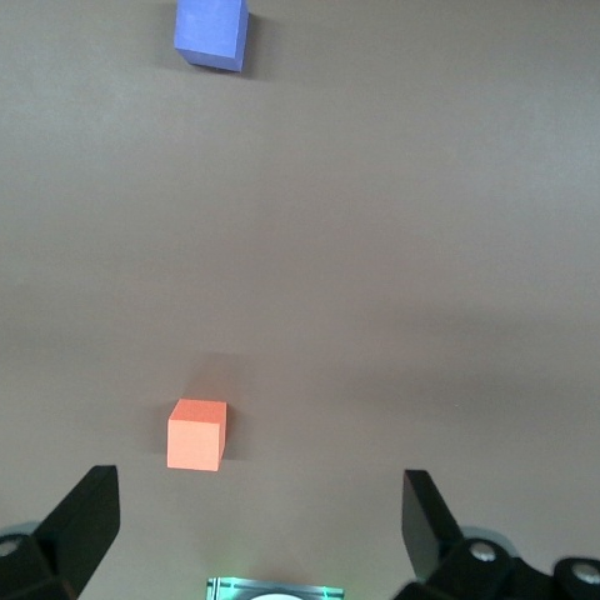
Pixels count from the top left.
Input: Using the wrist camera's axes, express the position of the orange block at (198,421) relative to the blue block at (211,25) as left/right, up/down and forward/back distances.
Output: Left: 3.5 cm, down: 40.1 cm, forward: 11.2 cm.
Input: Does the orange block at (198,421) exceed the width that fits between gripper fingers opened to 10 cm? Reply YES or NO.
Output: NO.
